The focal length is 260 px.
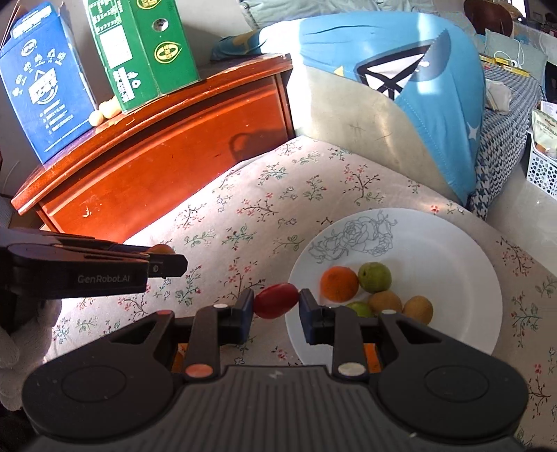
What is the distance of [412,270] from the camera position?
223 mm

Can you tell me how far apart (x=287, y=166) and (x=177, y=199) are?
0.186 meters

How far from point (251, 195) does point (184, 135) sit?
0.458 ft

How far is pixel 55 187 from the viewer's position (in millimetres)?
269

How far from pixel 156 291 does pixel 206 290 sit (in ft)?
0.229

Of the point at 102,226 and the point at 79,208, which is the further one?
the point at 102,226

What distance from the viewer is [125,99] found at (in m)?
0.266

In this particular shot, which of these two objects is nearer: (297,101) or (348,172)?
(348,172)

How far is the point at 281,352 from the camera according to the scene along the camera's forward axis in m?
0.208

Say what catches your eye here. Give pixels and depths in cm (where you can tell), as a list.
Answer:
- green box (146, 45): 23.4 cm
- white plate (452, 243): 22.0 cm
- red-brown wooden cabinet (156, 153): 34.4 cm
- blue box (45, 87)
- red tomato (275, 300): 13.9 cm

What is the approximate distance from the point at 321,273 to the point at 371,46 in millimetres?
271

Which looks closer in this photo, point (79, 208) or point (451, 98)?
point (451, 98)

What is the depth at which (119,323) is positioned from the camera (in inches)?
10.28

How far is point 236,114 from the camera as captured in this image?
0.385m

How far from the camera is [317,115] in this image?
1.307 feet

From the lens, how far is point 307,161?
0.393 meters

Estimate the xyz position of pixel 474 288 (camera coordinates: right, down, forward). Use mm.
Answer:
(185, 51, 184)

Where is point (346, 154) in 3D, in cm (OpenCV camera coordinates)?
(11.0, -12.1, 37.1)
